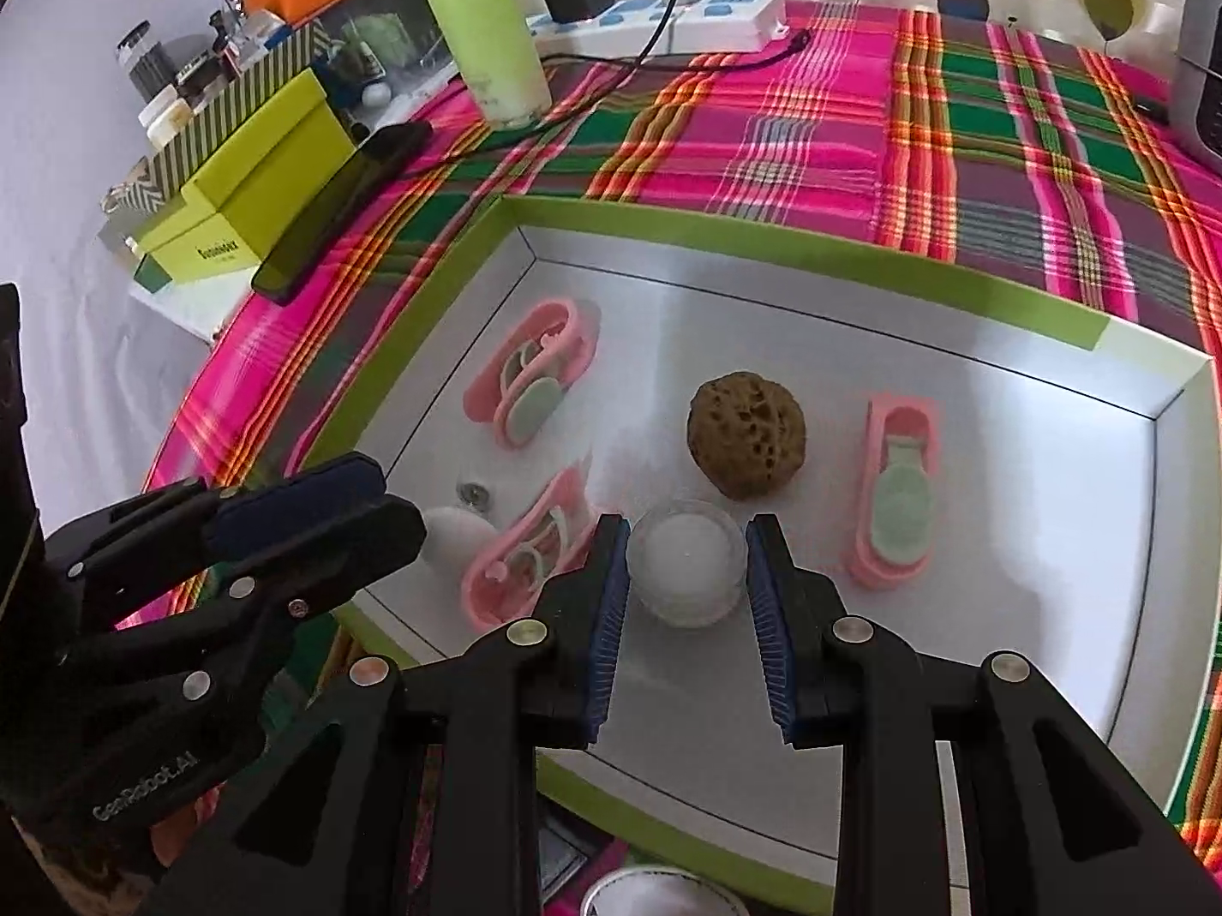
Operator: Which way, right or left in the camera view, would the green bottle near column 473, row 0 need to slide to close the horizontal gap with the brown sponge ball? Return JSON.
Robot: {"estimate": "right"}
Operator: A person facing the same way as the camera: which side of the brown sponge ball is the green bottle near column 473, row 0 on for them, right or left? Return JSON.
Robot: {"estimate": "left"}
Operator: In a Cartesian frame with y pointing up over the image, would subtracting the y of the green bottle near column 473, row 0 from the y of the brown sponge ball give a negative or positive number? Return JSON.
Robot: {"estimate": "negative"}
Operator: Towing the brown sponge ball and the green bottle near column 473, row 0 away from the lens together, is the green bottle near column 473, row 0 the trailing one? Return JSON.
Robot: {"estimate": "no"}
